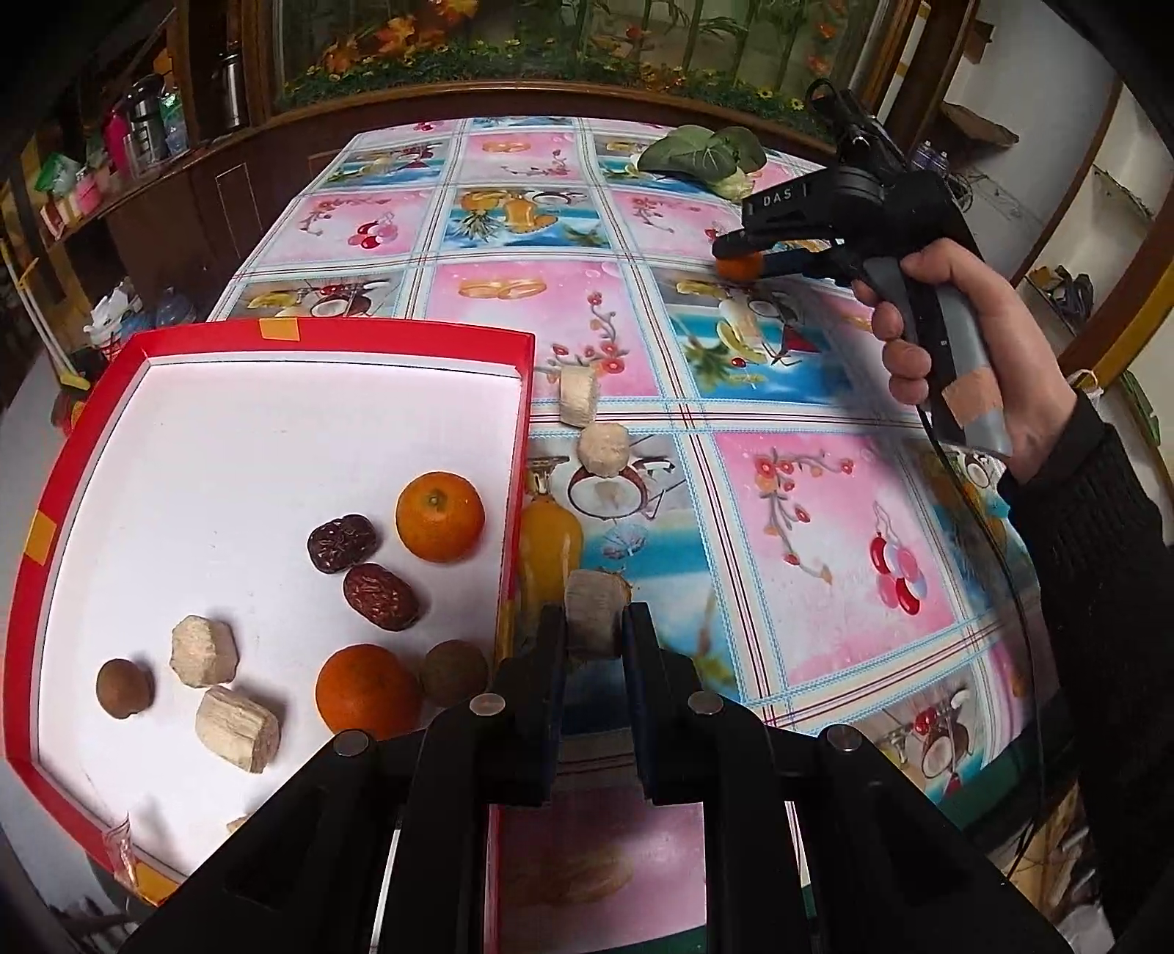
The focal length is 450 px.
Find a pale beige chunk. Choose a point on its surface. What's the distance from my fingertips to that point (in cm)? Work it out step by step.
Where the fingertips would meet: pixel (591, 621), depth: about 13.1 cm
Pale beige chunk: pixel (593, 609), depth: about 12.1 cm
Forward = object depth - fingertip depth = 12.1 - 13.1 = -1.0 cm
Right of the fingertips: about 0.0 cm
Down from the fingertips: about -0.6 cm
Distance = sqrt(forward^2 + right^2 + down^2) = sqrt((-1.0)^2 + 0.0^2 + (-0.6)^2) = 1.2 cm
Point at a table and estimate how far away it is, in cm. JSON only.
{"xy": [793, 514], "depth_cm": 20.3}
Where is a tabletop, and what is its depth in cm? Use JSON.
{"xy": [771, 557], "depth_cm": 18.9}
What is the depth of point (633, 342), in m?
0.247
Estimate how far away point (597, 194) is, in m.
0.350
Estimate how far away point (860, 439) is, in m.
0.239
